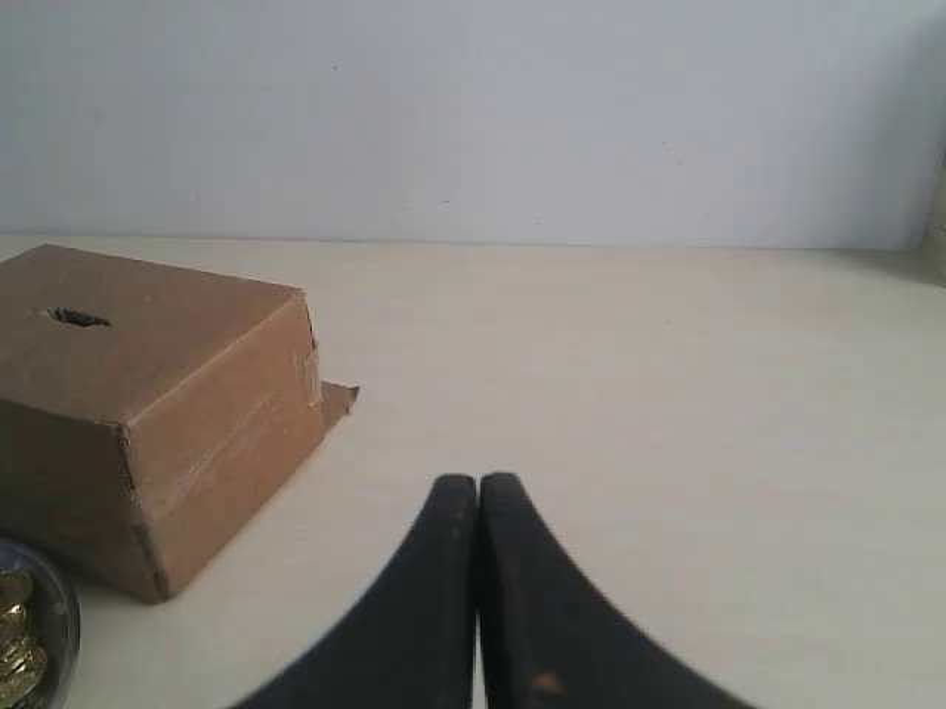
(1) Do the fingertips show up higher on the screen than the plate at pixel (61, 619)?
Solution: yes
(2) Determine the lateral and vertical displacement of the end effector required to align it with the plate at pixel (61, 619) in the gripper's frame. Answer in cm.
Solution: 17.8 to the left and 15.7 down
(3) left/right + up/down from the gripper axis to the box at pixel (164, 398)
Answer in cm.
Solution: 12.8 to the left and 6.2 down
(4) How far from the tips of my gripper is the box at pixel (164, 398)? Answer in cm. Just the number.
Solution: 22.8
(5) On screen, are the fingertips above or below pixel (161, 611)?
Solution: above
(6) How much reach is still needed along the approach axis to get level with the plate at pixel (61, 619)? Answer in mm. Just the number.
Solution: 157
